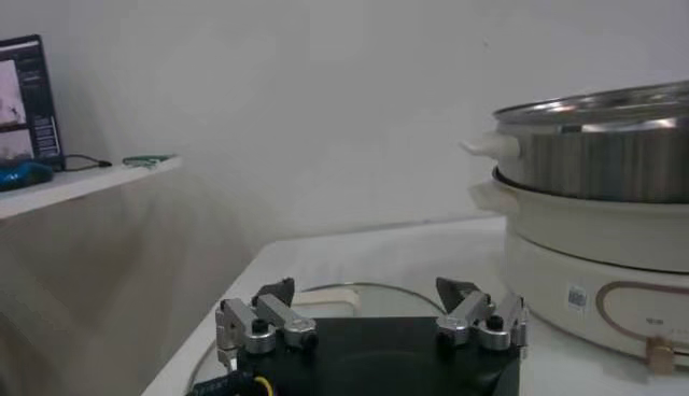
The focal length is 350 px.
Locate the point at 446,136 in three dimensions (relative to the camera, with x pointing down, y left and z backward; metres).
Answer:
(-0.125, -0.189, -0.680)

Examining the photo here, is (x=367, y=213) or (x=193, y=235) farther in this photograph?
(x=193, y=235)

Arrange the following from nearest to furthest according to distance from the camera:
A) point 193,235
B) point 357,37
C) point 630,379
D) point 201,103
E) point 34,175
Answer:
point 630,379
point 34,175
point 357,37
point 201,103
point 193,235

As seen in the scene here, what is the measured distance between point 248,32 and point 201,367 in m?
0.580

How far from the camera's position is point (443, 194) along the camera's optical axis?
0.710 m

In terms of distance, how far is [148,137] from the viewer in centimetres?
74.8

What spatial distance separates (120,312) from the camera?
0.872 meters

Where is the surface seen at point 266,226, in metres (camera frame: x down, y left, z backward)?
(0.055, 0.177, -0.771)

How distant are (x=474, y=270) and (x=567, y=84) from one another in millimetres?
396

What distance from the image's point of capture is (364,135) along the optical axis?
697 mm

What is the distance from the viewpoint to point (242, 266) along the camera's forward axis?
2.629 feet

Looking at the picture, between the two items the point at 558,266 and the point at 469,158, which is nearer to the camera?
the point at 558,266

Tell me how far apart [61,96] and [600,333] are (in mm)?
1000

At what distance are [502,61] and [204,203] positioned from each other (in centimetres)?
66.2

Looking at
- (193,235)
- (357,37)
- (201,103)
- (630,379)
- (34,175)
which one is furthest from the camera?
(193,235)

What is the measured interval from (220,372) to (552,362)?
1.089 ft

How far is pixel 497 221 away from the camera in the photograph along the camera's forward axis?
682 millimetres

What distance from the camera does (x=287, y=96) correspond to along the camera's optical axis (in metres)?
0.694

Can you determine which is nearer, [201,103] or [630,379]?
[630,379]

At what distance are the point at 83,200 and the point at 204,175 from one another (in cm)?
30.7

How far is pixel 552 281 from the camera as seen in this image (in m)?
0.338

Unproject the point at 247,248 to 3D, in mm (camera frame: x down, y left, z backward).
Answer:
(104, 225, -789)

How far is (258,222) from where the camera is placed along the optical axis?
770 mm
